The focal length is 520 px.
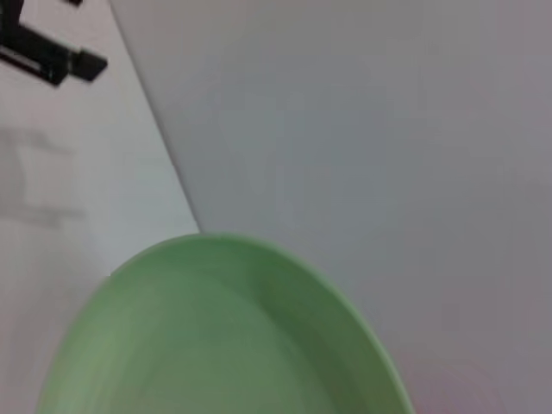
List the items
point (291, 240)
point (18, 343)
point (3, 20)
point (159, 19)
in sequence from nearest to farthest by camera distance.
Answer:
point (3, 20) → point (18, 343) → point (291, 240) → point (159, 19)

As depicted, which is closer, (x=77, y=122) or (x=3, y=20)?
(x=3, y=20)

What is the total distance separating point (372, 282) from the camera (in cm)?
46.0

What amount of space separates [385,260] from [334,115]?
142 mm

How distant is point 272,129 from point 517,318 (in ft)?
0.936

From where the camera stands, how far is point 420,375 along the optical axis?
432mm

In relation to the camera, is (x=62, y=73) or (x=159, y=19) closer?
(x=62, y=73)

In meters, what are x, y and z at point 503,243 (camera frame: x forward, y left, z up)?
(0.393, -0.165, -0.026)

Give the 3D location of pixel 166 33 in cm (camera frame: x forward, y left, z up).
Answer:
(64.5, 14.1, 21.5)

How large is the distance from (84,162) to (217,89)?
0.540 feet

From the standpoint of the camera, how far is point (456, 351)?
16.29 inches

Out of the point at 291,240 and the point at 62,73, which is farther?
the point at 291,240

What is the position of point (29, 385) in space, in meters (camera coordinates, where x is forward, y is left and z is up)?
(0.381, 0.182, -0.128)

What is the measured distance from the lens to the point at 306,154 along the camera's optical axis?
505 mm

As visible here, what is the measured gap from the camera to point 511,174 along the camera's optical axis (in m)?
0.388

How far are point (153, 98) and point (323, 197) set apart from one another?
0.294 metres

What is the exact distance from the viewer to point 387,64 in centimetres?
45.0

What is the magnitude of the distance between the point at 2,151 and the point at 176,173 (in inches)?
7.95

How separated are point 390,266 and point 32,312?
0.956 ft

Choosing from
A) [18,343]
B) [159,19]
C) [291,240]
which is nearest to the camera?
[18,343]

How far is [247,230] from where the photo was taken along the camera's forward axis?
1.829 ft

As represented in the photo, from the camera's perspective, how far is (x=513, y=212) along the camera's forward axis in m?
0.388

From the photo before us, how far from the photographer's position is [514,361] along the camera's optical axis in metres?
0.390
